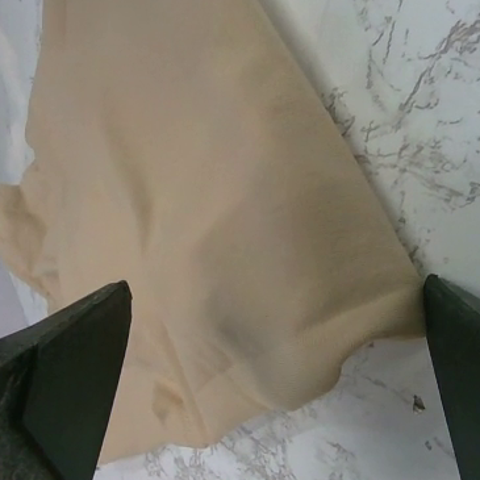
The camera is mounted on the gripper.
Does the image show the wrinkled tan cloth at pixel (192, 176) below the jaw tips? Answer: no
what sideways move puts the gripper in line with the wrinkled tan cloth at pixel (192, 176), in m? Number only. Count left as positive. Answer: 0.032
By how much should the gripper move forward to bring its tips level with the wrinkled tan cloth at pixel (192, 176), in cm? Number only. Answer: 5.7
